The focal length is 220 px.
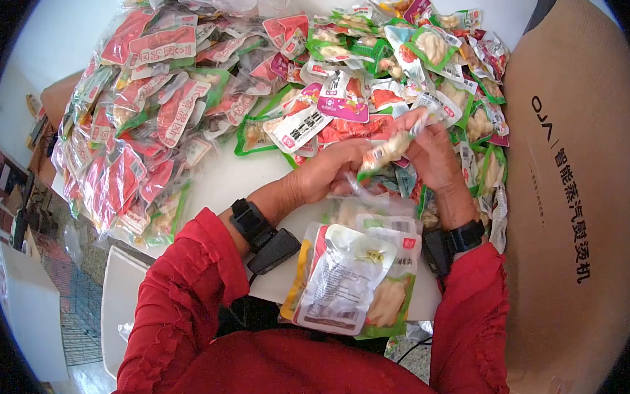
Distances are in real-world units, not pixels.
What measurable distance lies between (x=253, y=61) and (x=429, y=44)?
0.333 m

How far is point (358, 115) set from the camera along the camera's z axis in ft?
1.063

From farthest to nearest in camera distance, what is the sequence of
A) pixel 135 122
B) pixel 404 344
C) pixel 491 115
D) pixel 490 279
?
1. pixel 404 344
2. pixel 491 115
3. pixel 135 122
4. pixel 490 279

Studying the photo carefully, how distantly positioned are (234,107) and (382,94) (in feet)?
0.830

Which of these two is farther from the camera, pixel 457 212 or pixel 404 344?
pixel 404 344

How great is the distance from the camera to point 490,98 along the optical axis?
29.8 cm

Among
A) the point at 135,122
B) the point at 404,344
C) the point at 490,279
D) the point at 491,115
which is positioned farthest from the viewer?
the point at 404,344

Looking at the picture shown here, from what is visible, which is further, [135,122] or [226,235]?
[135,122]

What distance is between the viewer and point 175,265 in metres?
0.214

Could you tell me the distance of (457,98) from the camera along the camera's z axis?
31.1cm

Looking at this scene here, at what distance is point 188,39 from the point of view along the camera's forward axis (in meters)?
0.286

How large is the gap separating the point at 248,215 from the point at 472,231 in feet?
0.990

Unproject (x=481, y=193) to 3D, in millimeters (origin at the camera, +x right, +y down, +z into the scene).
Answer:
(290, -5, 308)

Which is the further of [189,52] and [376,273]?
[189,52]

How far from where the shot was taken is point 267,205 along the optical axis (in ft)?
0.880

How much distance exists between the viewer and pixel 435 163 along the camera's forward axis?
0.253m

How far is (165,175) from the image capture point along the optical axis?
0.283 m

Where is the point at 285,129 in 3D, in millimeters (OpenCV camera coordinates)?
(-47, -103, 330)

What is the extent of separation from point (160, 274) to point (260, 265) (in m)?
0.130

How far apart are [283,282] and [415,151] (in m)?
0.261

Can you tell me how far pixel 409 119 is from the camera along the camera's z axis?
25.1 centimetres

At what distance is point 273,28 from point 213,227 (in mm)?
408

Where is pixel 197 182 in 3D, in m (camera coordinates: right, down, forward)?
(-0.187, -0.022, 0.318)
